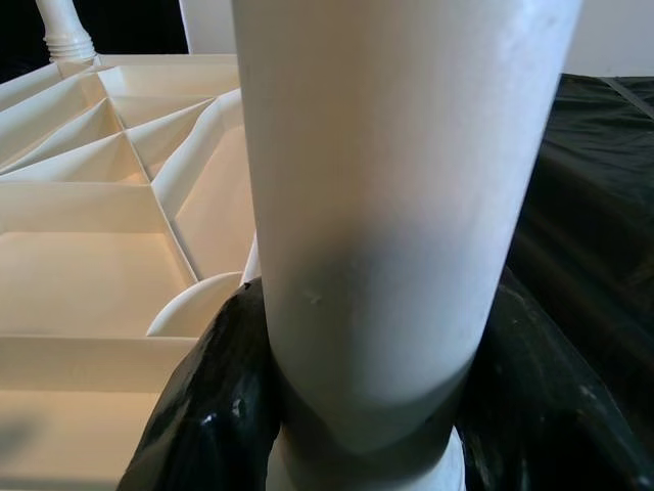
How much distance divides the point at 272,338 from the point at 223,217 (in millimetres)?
188

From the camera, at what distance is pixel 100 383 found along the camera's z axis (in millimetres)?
152

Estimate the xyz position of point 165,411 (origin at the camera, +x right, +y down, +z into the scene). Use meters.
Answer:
(-0.024, 0.025, 0.060)

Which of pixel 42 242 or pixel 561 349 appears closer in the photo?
pixel 561 349

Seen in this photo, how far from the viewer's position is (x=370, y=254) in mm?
51

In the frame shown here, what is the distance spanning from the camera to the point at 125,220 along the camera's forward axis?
0.768ft

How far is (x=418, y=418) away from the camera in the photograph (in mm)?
62

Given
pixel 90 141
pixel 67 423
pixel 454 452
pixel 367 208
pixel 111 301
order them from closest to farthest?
pixel 367 208, pixel 454 452, pixel 67 423, pixel 111 301, pixel 90 141

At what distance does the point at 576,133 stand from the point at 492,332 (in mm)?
355

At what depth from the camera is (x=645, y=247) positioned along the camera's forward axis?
0.224 meters

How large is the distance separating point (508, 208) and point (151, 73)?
462 mm

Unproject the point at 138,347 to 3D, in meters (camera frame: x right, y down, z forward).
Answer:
(-0.067, 0.038, 0.145)

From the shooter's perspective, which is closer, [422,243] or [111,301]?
[422,243]

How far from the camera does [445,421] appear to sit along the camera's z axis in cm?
6.7

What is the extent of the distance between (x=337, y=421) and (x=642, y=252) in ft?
0.764

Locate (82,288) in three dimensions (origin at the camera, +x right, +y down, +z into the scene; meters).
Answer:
(-0.119, 0.024, 0.198)

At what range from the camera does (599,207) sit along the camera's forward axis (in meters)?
0.253

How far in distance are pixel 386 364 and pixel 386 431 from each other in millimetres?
14

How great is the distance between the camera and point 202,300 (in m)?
0.170

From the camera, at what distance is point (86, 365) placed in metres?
0.149

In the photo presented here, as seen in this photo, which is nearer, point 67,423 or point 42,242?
point 67,423

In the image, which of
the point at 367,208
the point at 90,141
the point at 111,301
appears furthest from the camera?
the point at 90,141

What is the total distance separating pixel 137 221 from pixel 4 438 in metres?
0.124
